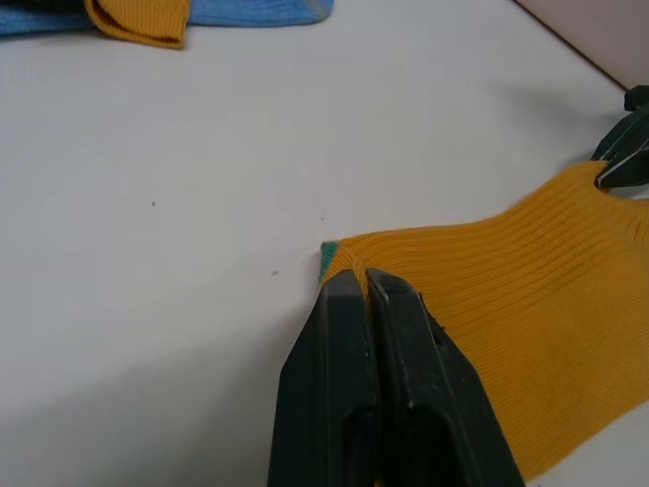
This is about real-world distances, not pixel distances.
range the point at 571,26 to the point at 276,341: 0.361 metres
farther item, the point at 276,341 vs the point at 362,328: The point at 276,341
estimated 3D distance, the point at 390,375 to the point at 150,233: 0.086 metres
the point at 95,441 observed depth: 0.085 metres
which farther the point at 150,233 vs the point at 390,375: The point at 150,233
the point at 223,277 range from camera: 0.116 metres
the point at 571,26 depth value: 0.321 metres
